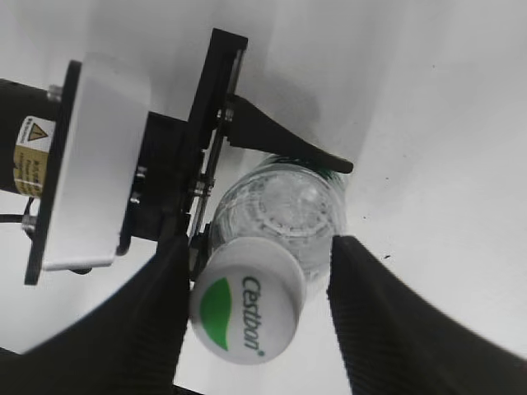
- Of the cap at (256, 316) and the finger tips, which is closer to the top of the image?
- the finger tips
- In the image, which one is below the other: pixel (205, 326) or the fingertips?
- pixel (205, 326)
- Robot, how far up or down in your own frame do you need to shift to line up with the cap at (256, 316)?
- 0.1 centimeters down
